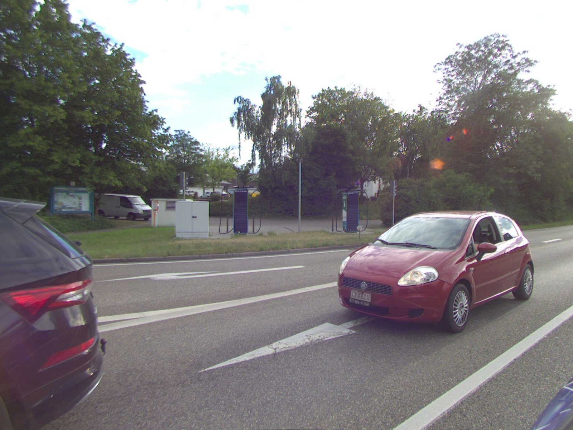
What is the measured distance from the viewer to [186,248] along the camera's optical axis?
11.9 m

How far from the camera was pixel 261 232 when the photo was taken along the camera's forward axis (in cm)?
1945

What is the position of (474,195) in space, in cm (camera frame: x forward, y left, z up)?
(2745, -1455, 142)

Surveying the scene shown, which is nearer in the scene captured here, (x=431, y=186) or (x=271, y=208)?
(x=431, y=186)

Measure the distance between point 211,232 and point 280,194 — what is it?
726 inches

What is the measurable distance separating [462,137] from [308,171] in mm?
16977

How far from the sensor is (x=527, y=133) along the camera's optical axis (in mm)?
33245

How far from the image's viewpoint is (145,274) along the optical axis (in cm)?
814

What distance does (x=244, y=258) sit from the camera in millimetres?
10540

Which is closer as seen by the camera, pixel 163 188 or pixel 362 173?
pixel 163 188

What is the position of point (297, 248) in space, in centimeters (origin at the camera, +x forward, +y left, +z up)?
(1236, -38, -112)

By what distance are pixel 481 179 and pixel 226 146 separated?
50.5 m

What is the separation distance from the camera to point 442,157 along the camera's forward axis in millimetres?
37085

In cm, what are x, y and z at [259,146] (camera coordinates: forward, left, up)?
(3701, 281, 691)

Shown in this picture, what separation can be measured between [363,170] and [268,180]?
34.0 feet

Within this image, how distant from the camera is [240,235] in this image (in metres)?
16.4

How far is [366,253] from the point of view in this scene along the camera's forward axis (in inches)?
194

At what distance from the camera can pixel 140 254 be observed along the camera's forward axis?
10.4m

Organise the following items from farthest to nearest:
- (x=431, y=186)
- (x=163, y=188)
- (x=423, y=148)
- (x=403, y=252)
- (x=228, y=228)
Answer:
(x=423, y=148) → (x=163, y=188) → (x=431, y=186) → (x=228, y=228) → (x=403, y=252)

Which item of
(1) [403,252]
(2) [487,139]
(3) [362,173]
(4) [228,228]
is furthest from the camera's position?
(3) [362,173]

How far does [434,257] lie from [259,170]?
107ft

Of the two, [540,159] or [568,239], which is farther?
[540,159]

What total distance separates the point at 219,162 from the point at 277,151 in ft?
127
